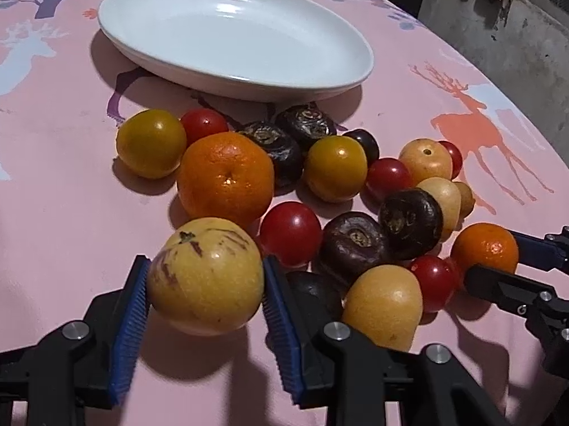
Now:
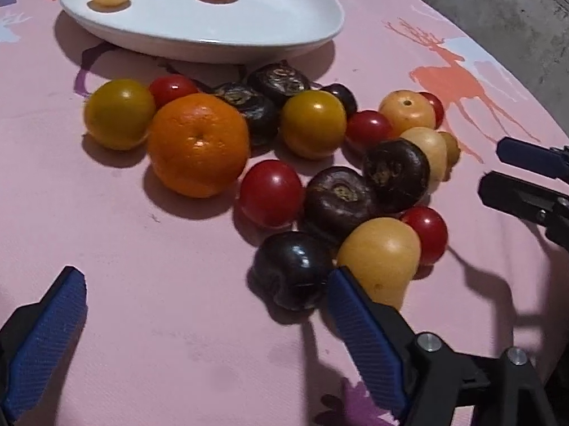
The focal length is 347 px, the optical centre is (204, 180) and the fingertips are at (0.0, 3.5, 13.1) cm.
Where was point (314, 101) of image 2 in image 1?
[338, 146]
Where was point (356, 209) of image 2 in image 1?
[369, 254]
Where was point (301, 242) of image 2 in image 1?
[315, 283]
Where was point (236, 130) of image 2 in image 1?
[262, 170]
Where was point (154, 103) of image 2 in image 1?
[185, 136]
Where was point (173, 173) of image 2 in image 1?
[201, 207]
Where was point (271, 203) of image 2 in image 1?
[290, 243]
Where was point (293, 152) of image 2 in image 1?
[314, 194]
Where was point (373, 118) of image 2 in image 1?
[393, 166]
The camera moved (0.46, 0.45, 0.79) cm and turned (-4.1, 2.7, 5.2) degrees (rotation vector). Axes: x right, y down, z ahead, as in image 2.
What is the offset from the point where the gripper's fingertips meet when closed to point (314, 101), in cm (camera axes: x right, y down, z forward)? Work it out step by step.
Same point in image 1: (338, 146)
Lens distortion: small
Without the rotation = (338, 146) rotated by (4.1, -2.7, -5.2) degrees = (316, 110)
Disparity in y = 110 - 101 = 9 px, too small to triangulate
Depth by eye: about 17.4 cm
Right of the camera: about 5.8 cm
Down from the camera: about -4.2 cm
Offset = (right, down, depth) - fingertips = (5.8, -4.2, 17.4) - (0.0, 3.5, 13.1) = (5.8, -7.7, 4.3) cm
Is that point where the fingertips would close? no
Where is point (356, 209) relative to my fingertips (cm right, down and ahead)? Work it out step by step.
Same point in image 1: (369, 254)
Lens distortion: too large to triangulate
Depth by eye: about 15.1 cm
Right of the camera: about 7.1 cm
Down from the camera: about 1.3 cm
Offset = (right, down, depth) - fingertips = (7.1, 1.3, 15.1) - (0.0, 3.5, 13.1) = (7.1, -2.2, 2.0) cm
Is that point where the fingertips would close? no
